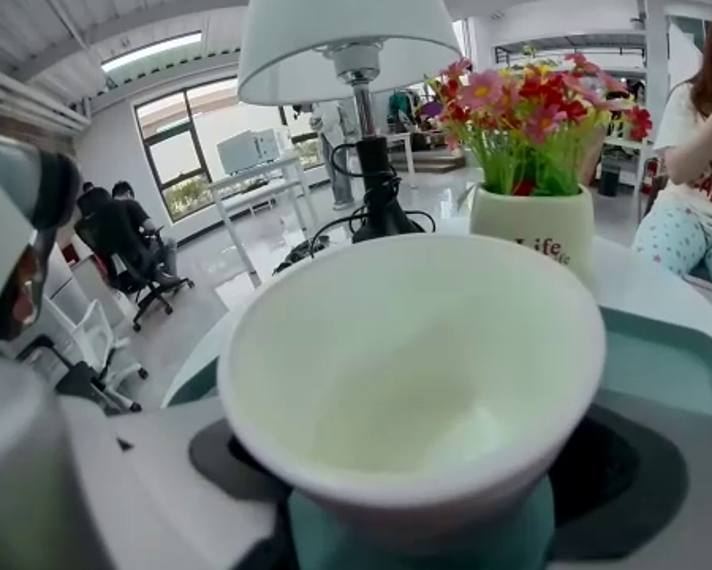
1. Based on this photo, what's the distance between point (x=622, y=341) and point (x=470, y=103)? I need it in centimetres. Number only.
18.5
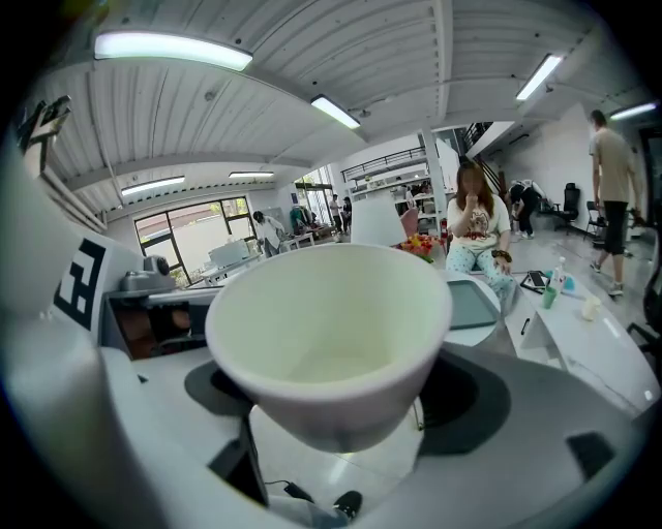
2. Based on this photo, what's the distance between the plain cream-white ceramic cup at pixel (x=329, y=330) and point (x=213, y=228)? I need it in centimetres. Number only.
529.1
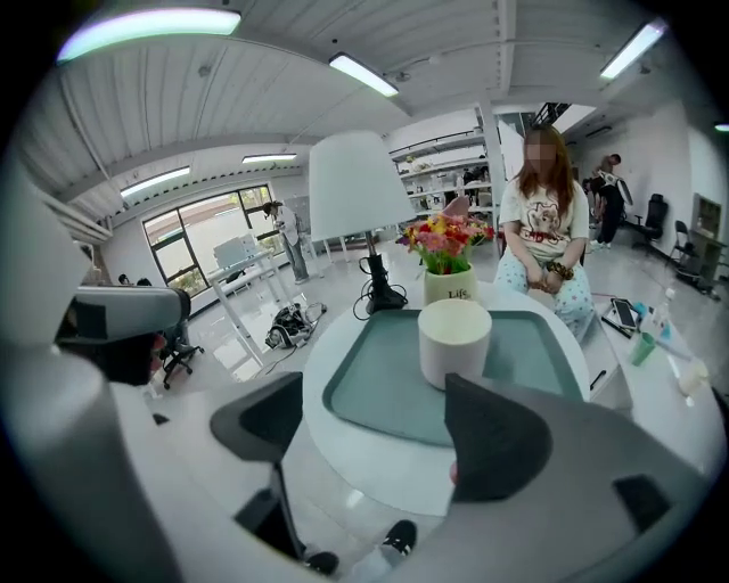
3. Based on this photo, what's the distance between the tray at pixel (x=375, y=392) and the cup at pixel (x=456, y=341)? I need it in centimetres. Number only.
13.2
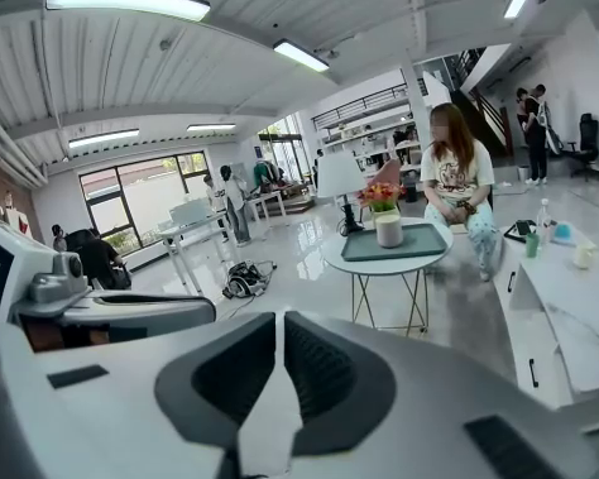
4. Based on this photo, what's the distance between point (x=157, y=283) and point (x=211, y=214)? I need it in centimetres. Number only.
163.0
